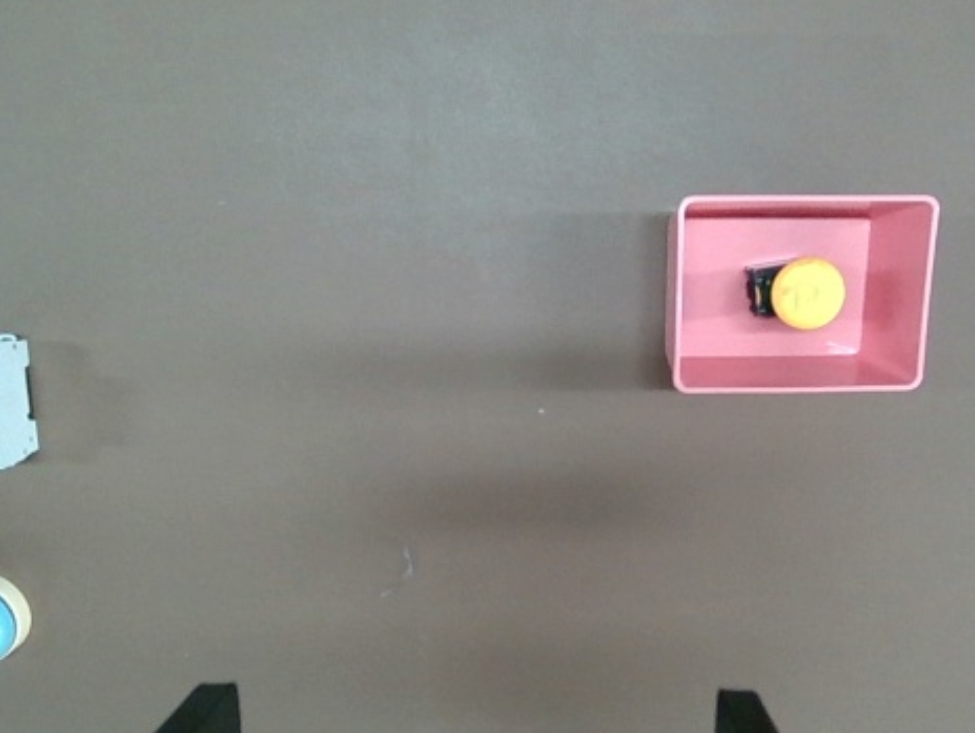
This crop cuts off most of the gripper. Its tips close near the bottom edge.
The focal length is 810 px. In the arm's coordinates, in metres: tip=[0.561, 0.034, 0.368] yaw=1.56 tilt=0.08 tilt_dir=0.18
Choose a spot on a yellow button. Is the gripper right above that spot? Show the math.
Yellow button: at (810, 285)
Spot straight below the gripper: (507, 394)
Offset right in the picture ≈ 0.166 m
Offset up in the picture ≈ 0.072 m
Picture right, in the arm's axes = (cos(yaw), sin(yaw)) = (cos(1.56), sin(1.56)) = (0.011, 1.000)
Picture up, in the arm's axes = (-sin(yaw), cos(yaw)) = (-1.000, 0.011)
Move = offset right * picture right + offset up * picture up = 0.166 * (0.011, 1.000) + 0.072 * (-1.000, 0.011) = (-0.070, 0.167) m
New position = tip + move = (0.561, 0.034) + (-0.070, 0.167) = (0.491, 0.201) m
Distance to move = sqrt((-0.070)^2 + 0.167^2) = 0.181 m
Lined up (within 0.02 m)? 0.181 >= 0.02, so no
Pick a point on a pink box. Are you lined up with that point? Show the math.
Pink box: at (722, 348)
Spot straight below the gripper: (507, 394)
Offset right in the picture ≈ 0.140 m
Offset up in the picture ≈ 0.029 m
Picture right, in the arm's axes = (cos(yaw), sin(yaw)) = (cos(1.56), sin(1.56)) = (0.011, 1.000)
Picture up, in the arm's axes = (-sin(yaw), cos(yaw)) = (-1.000, 0.011)
Move = offset right * picture right + offset up * picture up = 0.140 * (0.011, 1.000) + 0.029 * (-1.000, 0.011) = (-0.027, 0.140) m
New position = tip + move = (0.561, 0.034) + (-0.027, 0.140) = (0.534, 0.174) m
Distance to move = sqrt((-0.027)^2 + 0.140^2) = 0.143 m
Lined up (within 0.02 m)? 0.143 >= 0.02, so no
